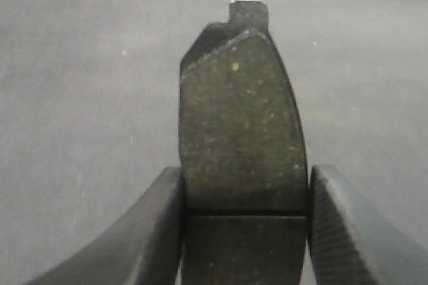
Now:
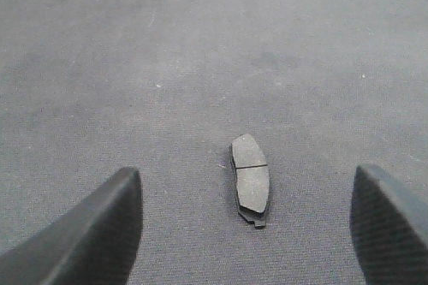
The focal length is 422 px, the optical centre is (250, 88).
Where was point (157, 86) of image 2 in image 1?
[124, 53]
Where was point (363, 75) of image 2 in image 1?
[314, 43]
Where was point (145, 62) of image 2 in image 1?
[112, 33]
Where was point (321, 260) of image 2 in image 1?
hidden
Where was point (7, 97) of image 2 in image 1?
out of view
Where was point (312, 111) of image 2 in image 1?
hidden
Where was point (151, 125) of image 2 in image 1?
[118, 85]
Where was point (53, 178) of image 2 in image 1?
[25, 129]
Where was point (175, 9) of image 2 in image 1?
out of view
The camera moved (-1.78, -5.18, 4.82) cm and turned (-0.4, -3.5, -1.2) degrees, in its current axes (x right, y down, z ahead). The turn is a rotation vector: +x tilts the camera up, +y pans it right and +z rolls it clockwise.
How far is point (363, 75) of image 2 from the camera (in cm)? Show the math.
Same point in image 1: (314, 43)
Lens distortion: small
With the camera's turn undone = (314, 43) rotated by (0.4, 3.5, 1.2) degrees = (342, 41)
Shift in y = 41 − 75 = -34 px
Pixels from centre = 41 − 88 = -47 px
Depth = (focal length × move down − pixels from centre × move ahead) / shift = (422 × (-5.18) − (-47) × 4.82) / (-34) = (-2185.96 − (-226.54)) / (-34) = -1959.42 / (-34) = 57.6 cm
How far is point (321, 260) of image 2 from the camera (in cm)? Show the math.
Same point in image 1: hidden, so can't triangulate
Estimated depth ≈ 36.5 cm
